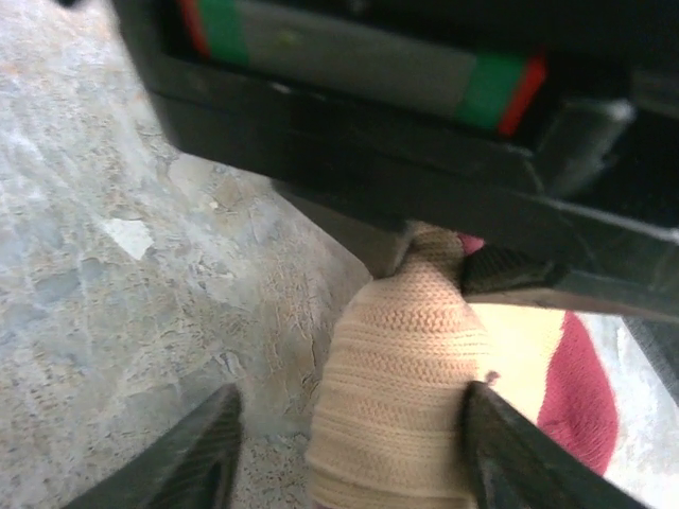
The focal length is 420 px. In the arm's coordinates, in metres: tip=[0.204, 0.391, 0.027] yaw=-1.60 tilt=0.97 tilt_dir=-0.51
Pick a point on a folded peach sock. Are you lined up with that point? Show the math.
Folded peach sock: at (398, 362)
Spot straight below the gripper: (352, 406)
Offset right in the picture ≈ 0.002 m
Offset up in the picture ≈ 0.008 m
Picture right, in the arm's axes = (cos(yaw), sin(yaw)) = (cos(-1.60), sin(-1.60)) = (-0.029, -1.000)
Picture up, in the arm's axes = (-sin(yaw), cos(yaw)) = (1.000, -0.029)
Move = offset right * picture right + offset up * picture up = 0.002 * (-0.029, -1.000) + 0.008 * (1.000, -0.029) = (0.008, -0.002) m
New position = tip + move = (0.204, 0.391) + (0.008, -0.002) = (0.212, 0.389) m
Distance to move = sqrt(0.008^2 + (-0.002)^2) = 0.008 m
Lined up (within 0.02 m)? 0.008 < 0.02, so yes
